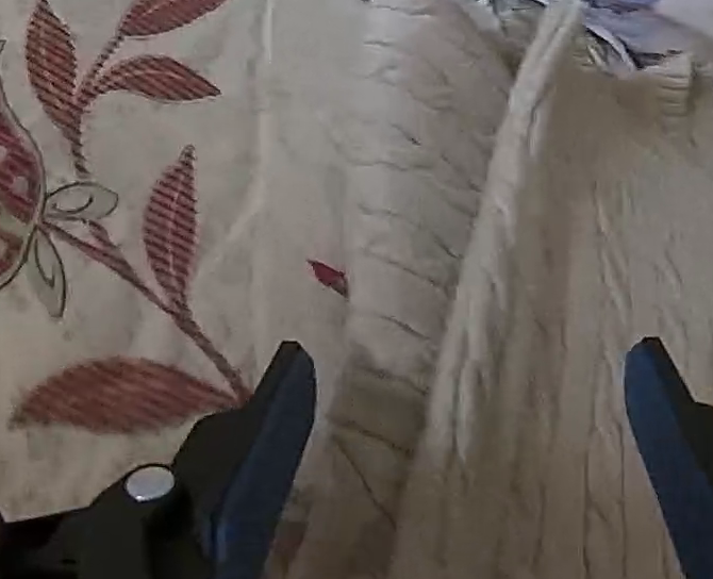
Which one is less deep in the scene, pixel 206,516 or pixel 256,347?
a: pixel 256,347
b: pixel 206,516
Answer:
b
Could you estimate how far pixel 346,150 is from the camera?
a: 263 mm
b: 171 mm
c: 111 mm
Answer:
b
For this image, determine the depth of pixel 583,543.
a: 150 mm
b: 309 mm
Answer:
a
